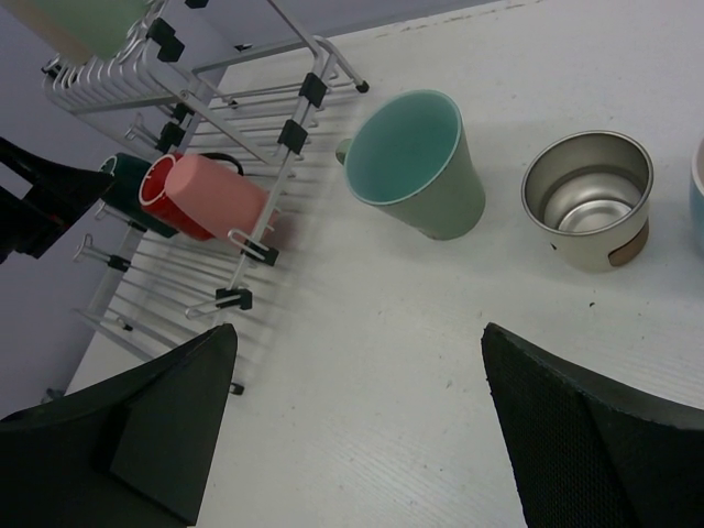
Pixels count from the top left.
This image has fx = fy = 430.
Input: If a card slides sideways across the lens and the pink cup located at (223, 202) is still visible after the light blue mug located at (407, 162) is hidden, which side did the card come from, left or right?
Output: right
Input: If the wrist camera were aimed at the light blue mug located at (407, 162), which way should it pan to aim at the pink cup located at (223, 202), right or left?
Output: left
